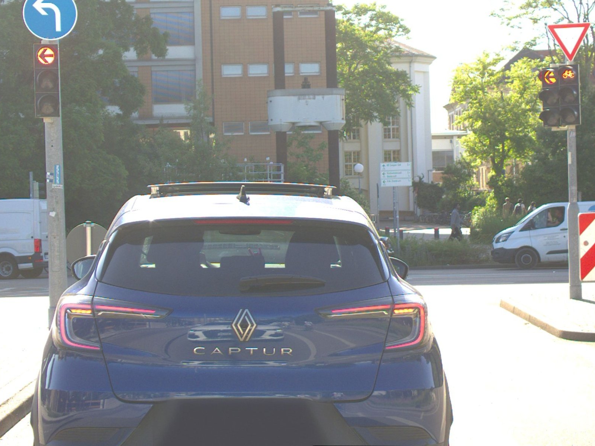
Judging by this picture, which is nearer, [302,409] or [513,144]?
[302,409]

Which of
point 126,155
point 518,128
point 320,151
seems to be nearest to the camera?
point 126,155

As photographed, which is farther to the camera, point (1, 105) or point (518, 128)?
point (518, 128)

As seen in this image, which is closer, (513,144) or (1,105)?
(1,105)

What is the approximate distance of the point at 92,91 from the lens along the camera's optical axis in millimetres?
53781

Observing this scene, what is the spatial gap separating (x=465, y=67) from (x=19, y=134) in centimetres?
3493

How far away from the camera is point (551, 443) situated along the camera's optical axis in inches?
317

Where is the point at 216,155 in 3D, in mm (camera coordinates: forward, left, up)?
(41667, 2633, 2187)

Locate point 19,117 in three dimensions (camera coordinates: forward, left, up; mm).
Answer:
(52708, 11522, 4335)

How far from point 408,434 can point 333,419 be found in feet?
1.00

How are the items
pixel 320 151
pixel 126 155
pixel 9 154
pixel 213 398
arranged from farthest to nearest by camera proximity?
pixel 320 151, pixel 126 155, pixel 9 154, pixel 213 398

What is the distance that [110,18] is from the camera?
182ft

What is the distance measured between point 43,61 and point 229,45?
2864cm

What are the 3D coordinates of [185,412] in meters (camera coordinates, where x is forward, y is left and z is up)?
(4.98, 0.44, -0.74)

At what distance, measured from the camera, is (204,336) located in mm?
4966

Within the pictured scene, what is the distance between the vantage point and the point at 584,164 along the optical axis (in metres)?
38.9

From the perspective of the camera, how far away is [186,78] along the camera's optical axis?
79.8m

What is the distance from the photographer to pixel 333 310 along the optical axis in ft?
16.7

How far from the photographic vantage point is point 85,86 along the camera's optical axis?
53.5 m

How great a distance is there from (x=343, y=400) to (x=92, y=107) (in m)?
49.6

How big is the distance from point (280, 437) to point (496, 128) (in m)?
73.0

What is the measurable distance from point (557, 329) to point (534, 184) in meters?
60.4

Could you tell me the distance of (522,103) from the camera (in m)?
76.2
